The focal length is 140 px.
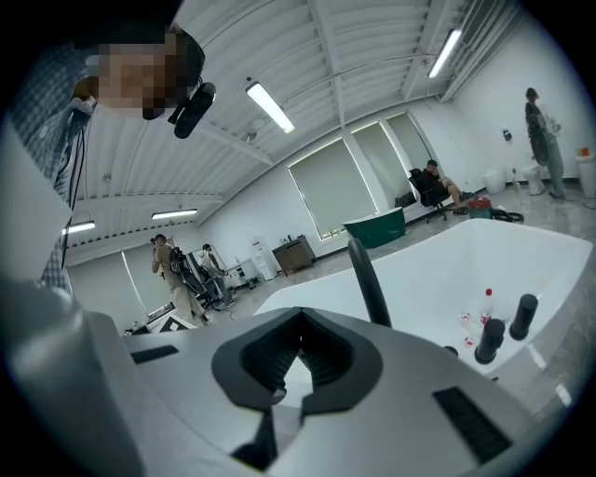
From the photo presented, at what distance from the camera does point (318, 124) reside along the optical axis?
2.655 metres

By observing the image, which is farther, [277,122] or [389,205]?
[389,205]

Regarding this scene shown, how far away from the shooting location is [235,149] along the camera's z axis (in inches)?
94.40

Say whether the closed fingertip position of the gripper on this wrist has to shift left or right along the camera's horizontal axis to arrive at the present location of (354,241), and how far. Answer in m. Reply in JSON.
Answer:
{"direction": "right", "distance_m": 0.094}

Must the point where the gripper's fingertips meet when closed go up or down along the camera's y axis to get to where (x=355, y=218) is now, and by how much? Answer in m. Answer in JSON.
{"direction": "up", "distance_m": 0.528}

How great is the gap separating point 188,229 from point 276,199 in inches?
134.49

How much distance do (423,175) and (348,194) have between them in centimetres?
170.2

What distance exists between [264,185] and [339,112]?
2.558 metres

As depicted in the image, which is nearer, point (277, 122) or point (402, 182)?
point (277, 122)

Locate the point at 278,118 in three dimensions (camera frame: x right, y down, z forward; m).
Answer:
(-0.320, -1.793, 1.721)

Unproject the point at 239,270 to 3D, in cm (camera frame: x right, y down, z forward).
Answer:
(-180.6, 98.5, 393.7)

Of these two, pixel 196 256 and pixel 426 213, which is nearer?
pixel 426 213

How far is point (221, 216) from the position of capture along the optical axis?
4.276 m

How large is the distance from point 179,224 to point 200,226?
2.613 feet

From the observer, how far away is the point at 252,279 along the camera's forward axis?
3.975 meters

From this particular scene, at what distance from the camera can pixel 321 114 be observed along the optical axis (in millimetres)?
2348

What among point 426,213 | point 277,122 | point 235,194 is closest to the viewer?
point 277,122

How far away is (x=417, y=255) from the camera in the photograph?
661mm

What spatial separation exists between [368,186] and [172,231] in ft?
19.625

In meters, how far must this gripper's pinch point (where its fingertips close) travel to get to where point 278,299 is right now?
0.954

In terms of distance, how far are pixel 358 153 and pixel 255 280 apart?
450.9 cm

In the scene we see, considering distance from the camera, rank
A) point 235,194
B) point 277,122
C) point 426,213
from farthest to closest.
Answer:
point 235,194
point 426,213
point 277,122

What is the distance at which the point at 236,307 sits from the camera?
106.92 inches

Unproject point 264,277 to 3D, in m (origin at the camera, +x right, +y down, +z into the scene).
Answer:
(-1.061, 1.158, 3.952)

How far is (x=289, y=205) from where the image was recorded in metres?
3.619

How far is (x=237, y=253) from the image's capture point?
14.289 feet

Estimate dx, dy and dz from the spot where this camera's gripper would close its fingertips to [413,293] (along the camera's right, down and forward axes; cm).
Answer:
(65.8, 26.9, 53.2)
